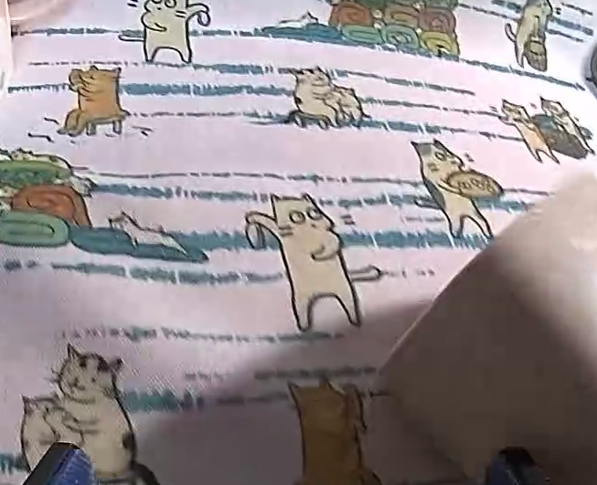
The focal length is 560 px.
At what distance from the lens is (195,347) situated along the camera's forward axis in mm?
149

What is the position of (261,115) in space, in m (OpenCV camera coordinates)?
(-0.014, -0.050, 0.215)

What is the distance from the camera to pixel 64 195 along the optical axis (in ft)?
0.541

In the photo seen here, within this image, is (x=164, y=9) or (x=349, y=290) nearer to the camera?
(x=349, y=290)

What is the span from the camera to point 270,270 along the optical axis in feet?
0.563

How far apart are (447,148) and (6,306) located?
180 mm

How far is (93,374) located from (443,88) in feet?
0.682

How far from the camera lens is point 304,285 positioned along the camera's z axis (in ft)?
0.561

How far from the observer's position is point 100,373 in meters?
0.138

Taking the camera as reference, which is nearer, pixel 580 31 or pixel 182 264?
pixel 182 264

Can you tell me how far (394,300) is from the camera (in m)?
0.176

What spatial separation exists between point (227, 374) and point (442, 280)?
0.268 feet

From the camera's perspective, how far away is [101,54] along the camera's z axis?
219 millimetres

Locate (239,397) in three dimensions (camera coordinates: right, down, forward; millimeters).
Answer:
(-15, 41, 144)

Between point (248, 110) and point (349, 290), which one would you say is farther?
point (248, 110)

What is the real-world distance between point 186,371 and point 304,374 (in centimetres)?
3.3

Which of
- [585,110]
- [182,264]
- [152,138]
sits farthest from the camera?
[585,110]

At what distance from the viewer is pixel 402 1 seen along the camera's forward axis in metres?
0.275

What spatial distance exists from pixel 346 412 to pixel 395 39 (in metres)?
0.204

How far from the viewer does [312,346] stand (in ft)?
0.521

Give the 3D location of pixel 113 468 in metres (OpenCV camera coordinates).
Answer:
(-0.045, 0.055, 0.125)

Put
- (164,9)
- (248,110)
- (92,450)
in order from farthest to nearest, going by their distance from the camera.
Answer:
1. (164,9)
2. (248,110)
3. (92,450)

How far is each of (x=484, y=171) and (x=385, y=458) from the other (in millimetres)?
136
